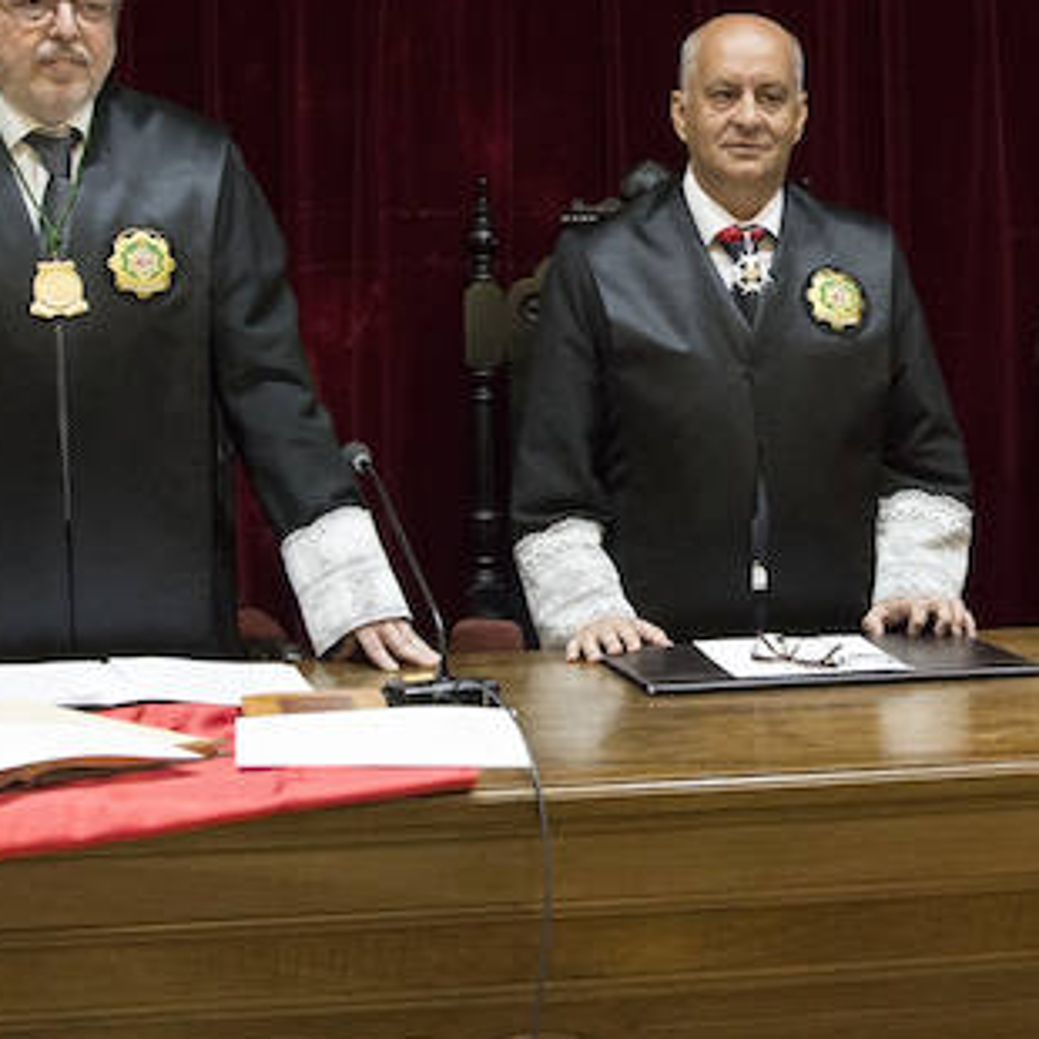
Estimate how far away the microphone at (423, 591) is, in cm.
237.9
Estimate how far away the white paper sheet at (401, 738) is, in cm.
218.0
